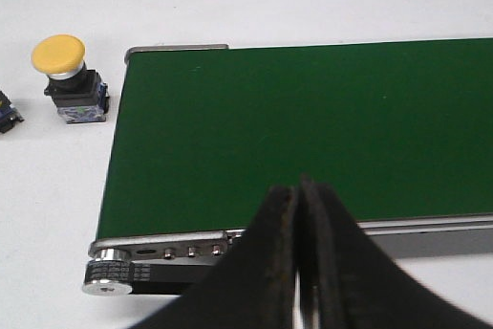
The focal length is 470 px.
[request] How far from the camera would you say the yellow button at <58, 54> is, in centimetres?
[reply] 35.6 centimetres
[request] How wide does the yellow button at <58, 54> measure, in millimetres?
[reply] 38 millimetres
